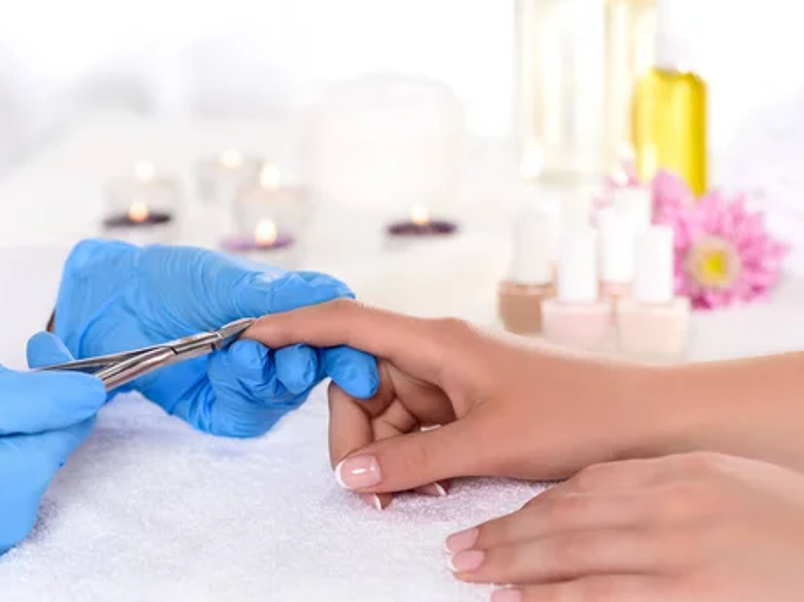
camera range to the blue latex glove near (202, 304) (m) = 1.04
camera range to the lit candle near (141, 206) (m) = 1.40
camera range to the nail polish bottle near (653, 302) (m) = 1.17
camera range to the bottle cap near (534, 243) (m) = 1.22
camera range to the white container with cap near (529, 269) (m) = 1.23
